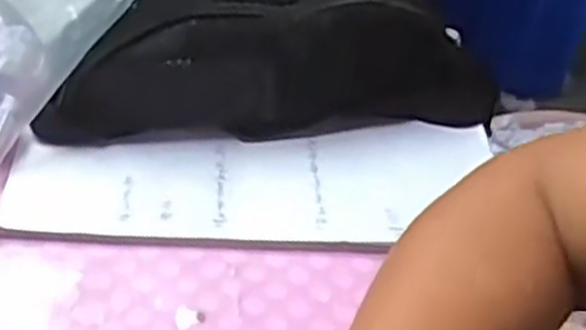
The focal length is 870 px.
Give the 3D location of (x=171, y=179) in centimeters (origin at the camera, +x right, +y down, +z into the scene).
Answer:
(-7.4, 0.9, 52.7)

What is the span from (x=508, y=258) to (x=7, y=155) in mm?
329

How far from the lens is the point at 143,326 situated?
1.479ft

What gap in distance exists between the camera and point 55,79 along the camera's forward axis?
547 mm

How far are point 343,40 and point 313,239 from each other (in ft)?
0.438

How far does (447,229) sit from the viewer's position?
333mm

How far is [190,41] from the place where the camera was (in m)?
0.522

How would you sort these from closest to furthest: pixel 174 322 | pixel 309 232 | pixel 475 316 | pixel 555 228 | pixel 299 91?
1. pixel 475 316
2. pixel 555 228
3. pixel 174 322
4. pixel 309 232
5. pixel 299 91

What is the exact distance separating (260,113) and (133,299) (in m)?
0.152

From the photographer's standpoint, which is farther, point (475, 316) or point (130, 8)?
point (130, 8)

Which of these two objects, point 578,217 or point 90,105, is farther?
point 90,105

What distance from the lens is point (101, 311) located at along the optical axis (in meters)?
0.460

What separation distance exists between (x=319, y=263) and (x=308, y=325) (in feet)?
0.140

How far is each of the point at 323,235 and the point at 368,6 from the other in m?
0.154

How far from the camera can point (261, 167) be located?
54.5cm

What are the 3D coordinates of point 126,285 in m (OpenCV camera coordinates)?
(-0.091, 0.066, 0.469)

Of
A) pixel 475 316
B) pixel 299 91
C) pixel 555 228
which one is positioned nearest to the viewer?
pixel 475 316

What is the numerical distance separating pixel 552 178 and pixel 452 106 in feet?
0.759

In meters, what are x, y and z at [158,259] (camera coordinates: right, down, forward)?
(-0.076, 0.053, 0.483)

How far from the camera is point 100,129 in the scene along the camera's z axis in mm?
542

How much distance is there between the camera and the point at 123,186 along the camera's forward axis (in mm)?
525

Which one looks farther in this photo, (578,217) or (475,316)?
(578,217)

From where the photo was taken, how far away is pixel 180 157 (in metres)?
0.542
